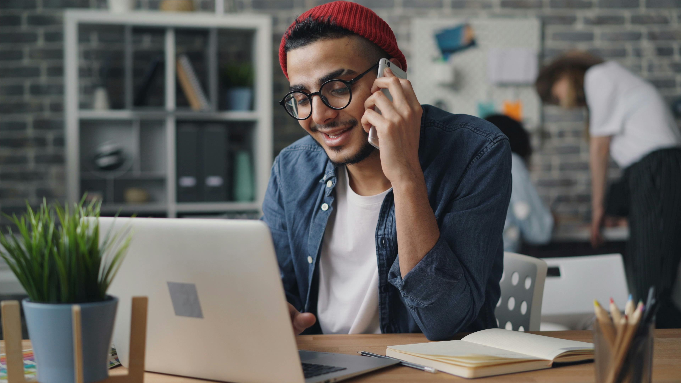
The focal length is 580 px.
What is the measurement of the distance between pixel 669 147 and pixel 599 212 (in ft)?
1.63

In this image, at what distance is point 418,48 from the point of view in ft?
12.3

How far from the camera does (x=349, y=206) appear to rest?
1360 millimetres

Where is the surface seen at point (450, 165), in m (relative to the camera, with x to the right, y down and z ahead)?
(0.23, -0.06, 1.21)

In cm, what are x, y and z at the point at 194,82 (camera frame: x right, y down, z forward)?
(-80, -60, 316)

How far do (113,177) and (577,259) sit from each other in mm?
2504

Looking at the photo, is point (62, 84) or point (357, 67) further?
point (62, 84)

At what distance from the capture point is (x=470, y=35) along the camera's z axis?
147 inches

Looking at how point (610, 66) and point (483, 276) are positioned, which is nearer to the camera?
point (483, 276)

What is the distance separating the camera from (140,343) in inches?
29.5

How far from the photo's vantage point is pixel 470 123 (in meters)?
1.26

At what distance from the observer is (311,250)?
1.34 m

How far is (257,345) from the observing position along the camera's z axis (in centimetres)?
75

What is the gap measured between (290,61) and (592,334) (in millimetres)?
822

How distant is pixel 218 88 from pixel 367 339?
8.41 feet

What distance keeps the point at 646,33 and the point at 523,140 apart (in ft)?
5.94

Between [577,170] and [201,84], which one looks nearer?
[201,84]

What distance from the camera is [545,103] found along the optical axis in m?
3.71

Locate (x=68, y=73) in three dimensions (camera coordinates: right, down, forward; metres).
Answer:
(-1.43, -0.62, 3.04)

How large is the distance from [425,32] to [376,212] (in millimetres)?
2687

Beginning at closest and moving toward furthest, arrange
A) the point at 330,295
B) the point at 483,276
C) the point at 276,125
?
the point at 483,276
the point at 330,295
the point at 276,125

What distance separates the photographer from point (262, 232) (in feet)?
2.28

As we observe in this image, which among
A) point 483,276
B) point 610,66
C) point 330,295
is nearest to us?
point 483,276
